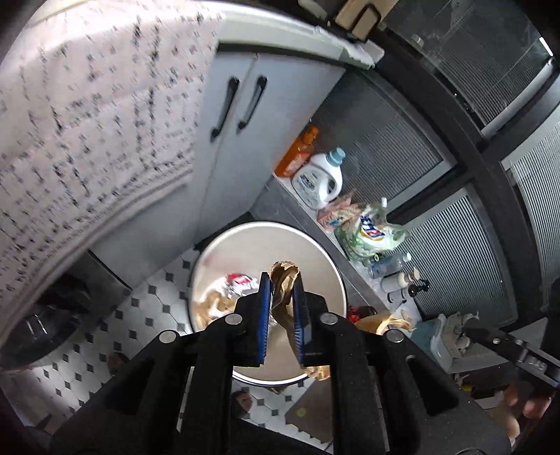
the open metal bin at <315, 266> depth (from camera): 0.368 m.
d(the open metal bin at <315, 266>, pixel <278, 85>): 0.344 m.
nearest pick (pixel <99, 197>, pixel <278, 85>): Pixel <99, 197>.
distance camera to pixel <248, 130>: 0.425 m.
